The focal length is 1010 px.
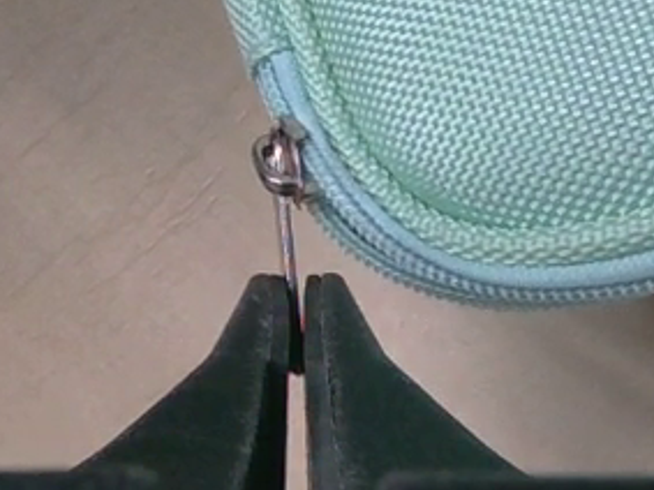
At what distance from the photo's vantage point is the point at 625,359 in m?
0.211

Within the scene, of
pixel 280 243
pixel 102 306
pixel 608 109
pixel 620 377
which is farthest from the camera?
pixel 102 306

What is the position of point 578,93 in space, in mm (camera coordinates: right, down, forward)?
(31, -19, 125)

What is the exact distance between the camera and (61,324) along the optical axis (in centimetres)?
27.2

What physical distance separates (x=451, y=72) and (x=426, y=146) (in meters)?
0.010

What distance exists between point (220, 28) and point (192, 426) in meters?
0.173

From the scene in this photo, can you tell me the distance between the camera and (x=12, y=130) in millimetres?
277

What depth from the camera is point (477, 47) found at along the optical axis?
13.1 cm

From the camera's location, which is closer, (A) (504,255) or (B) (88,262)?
(A) (504,255)

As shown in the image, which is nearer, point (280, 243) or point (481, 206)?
point (481, 206)

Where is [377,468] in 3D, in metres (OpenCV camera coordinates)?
(0.004, 0.017, 0.080)

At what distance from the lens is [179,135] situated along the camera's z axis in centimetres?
25.5

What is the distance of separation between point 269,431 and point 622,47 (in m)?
0.066

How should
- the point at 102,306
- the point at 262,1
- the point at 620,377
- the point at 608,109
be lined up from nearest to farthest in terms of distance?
the point at 608,109 → the point at 262,1 → the point at 620,377 → the point at 102,306

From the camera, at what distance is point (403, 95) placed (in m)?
0.136

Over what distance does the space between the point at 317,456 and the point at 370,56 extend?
7.0 cm

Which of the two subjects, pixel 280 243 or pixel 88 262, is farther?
pixel 88 262

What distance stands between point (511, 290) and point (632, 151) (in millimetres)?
23

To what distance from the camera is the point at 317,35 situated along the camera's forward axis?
0.470ft

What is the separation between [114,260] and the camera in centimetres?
26.4

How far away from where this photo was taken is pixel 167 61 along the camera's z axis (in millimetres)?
255

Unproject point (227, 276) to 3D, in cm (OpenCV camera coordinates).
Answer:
(-2.5, 0.8, 25.0)

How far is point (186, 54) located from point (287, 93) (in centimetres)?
11.9
